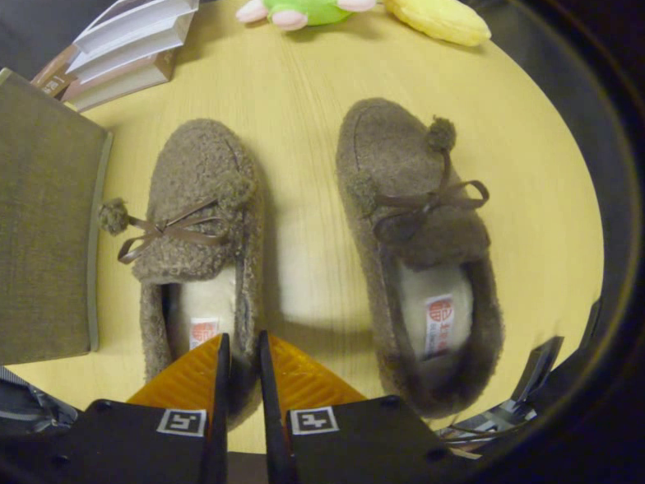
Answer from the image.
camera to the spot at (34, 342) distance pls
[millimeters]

100

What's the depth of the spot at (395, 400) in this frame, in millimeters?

75

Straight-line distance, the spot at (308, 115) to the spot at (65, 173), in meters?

0.238

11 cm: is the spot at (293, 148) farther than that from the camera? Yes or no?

yes

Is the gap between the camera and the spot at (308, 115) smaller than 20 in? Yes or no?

yes

